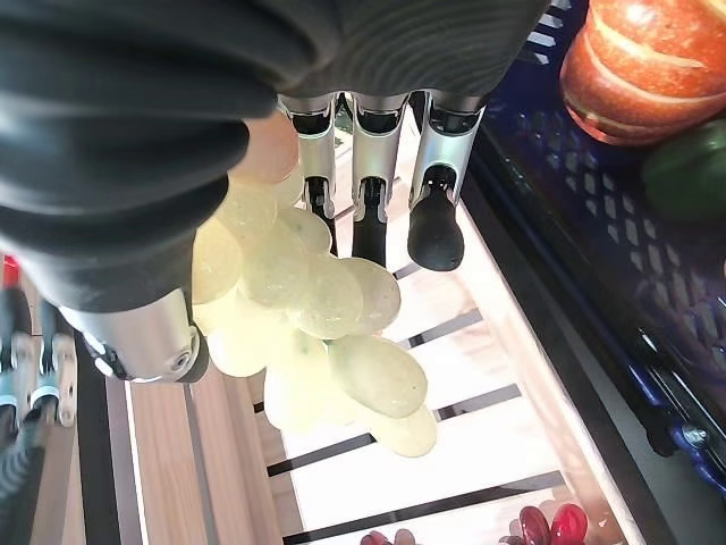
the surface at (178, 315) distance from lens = 7.3 cm.
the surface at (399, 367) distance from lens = 11.6 cm.
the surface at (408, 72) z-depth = 7.8 cm.
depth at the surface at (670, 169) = 29.6 cm.
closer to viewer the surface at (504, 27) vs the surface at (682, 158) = The surface at (504, 27).
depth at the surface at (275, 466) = 39.5 cm.
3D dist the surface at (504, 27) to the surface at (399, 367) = 9.0 cm.
